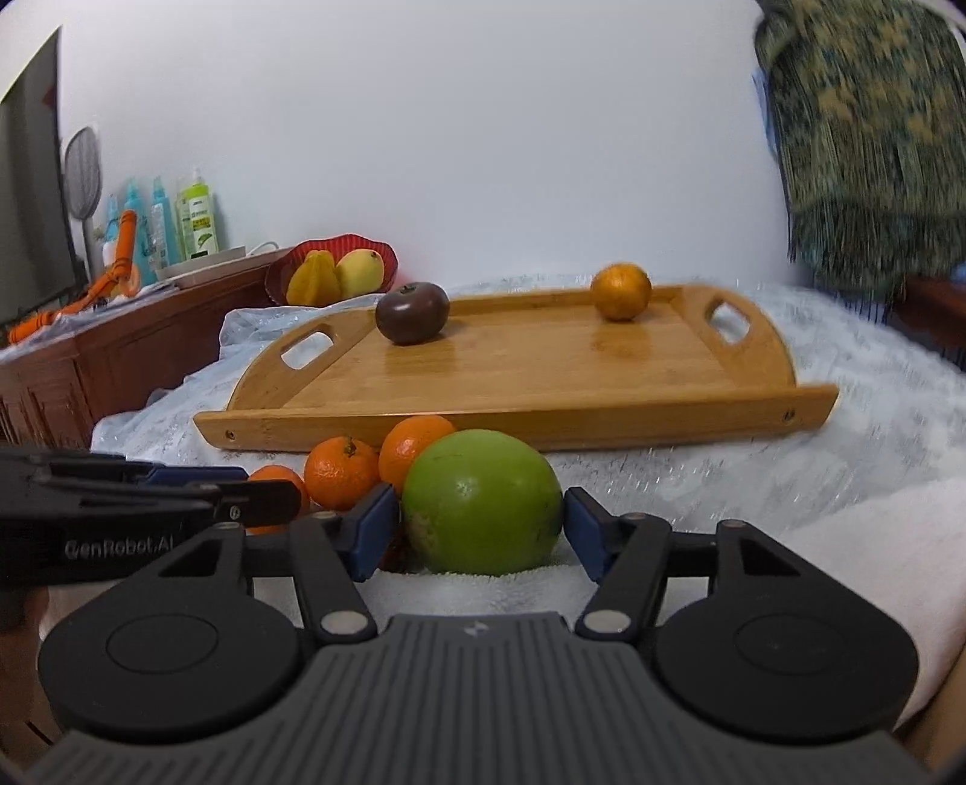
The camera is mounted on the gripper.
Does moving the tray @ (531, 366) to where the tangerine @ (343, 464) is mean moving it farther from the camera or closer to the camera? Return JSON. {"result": "closer"}
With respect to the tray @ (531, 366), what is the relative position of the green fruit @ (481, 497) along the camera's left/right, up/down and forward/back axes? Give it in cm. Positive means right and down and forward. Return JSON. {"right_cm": -3.5, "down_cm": 4.3, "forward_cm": -18.2}
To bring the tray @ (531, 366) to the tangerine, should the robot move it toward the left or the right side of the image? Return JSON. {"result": "left"}
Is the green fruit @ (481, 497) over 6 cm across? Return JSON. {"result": false}
